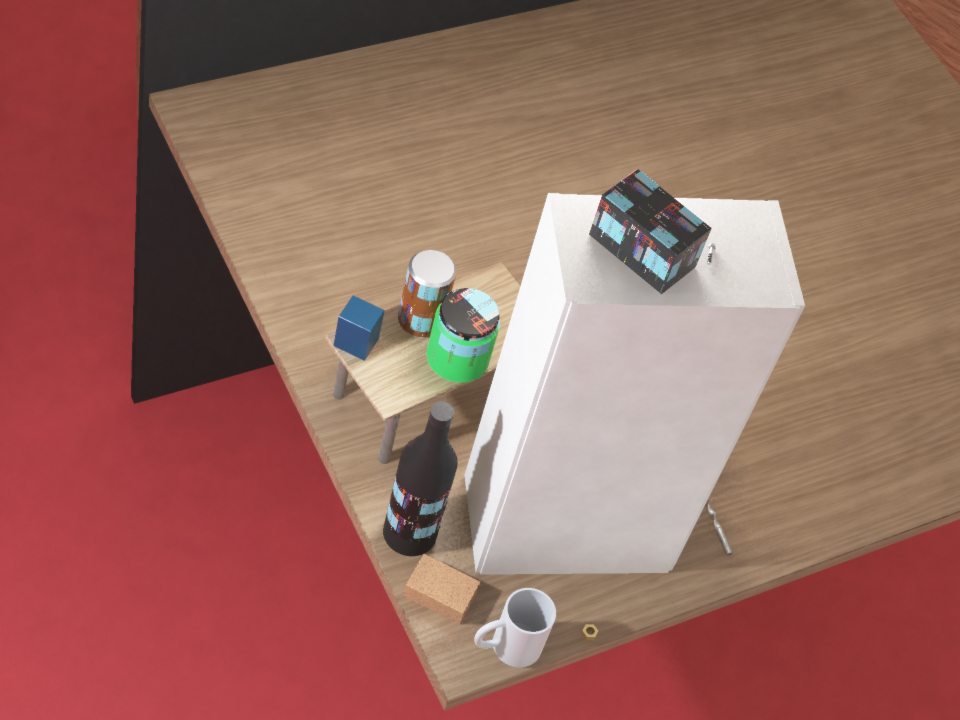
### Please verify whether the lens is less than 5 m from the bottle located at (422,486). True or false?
True

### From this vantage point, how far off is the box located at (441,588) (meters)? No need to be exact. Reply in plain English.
Looks like 2.5 m.

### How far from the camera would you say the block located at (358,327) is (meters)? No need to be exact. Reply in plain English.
It's roughly 2.5 m from the lens.

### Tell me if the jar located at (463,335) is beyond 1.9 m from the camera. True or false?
True

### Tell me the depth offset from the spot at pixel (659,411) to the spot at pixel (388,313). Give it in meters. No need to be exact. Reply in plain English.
By about 0.3 m.

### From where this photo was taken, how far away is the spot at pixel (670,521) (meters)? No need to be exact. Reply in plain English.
Its depth is about 2.5 m.

